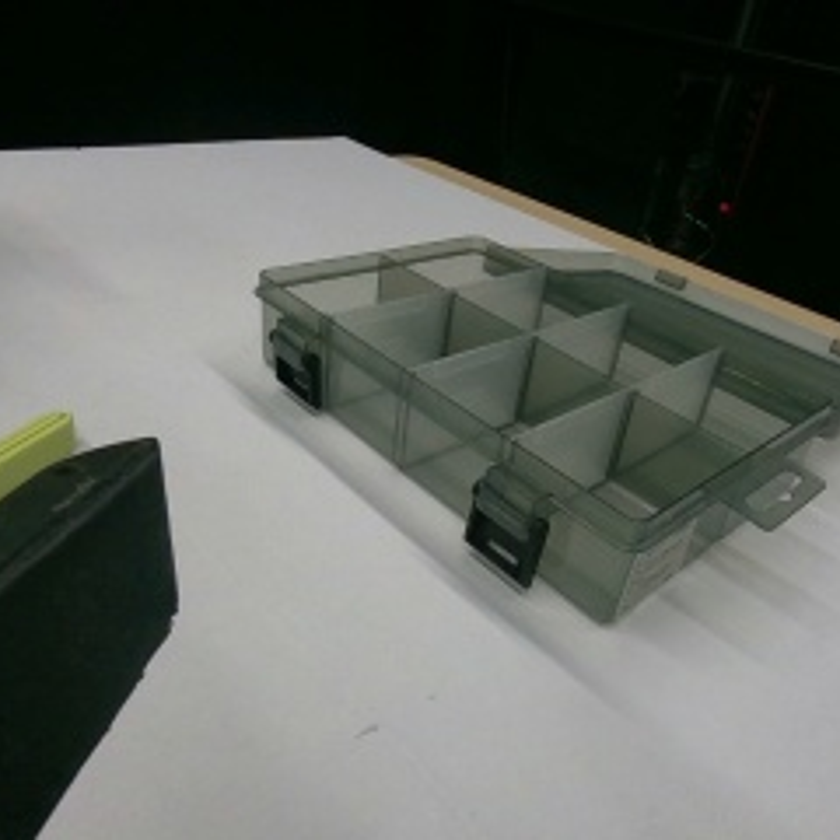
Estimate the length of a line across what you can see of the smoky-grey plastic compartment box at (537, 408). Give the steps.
Actual size ~ 21.4 cm
Endpoints: (260, 299), (793, 510)
Apparent size = sqrt((793 - 260)**2 + (510 - 299)**2) = 573 px
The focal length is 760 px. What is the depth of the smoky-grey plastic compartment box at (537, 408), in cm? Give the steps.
Distance = focal length * actual size / apparent size = 760 * 21.4 / 573 = 28.4 cm
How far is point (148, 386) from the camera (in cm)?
30.5
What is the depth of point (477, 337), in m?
0.320
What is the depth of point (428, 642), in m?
0.213
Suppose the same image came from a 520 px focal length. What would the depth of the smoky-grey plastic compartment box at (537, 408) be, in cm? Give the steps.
Distance = focal length * actual size / apparent size = 520 * 21.4 / 573 = 19.4 cm
